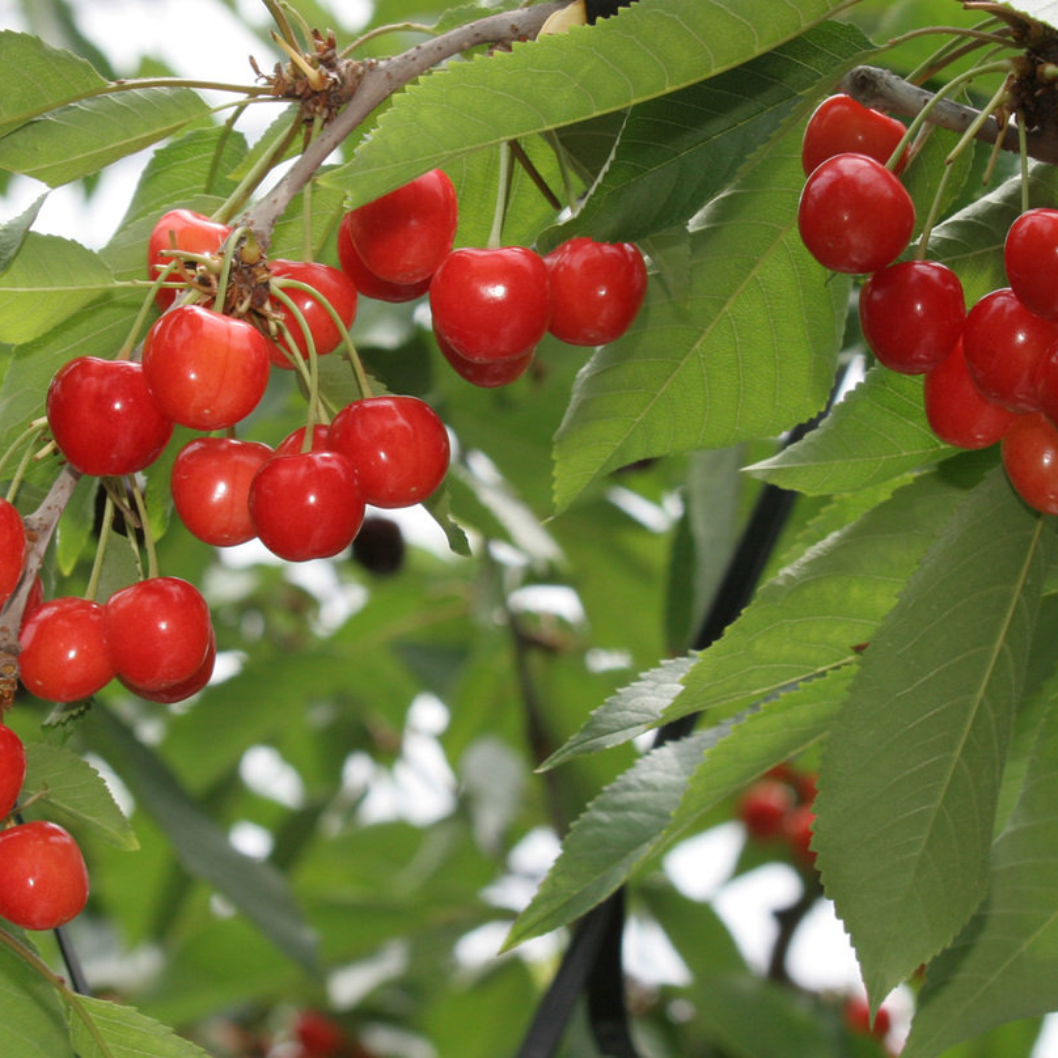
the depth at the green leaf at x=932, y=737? 356 millimetres
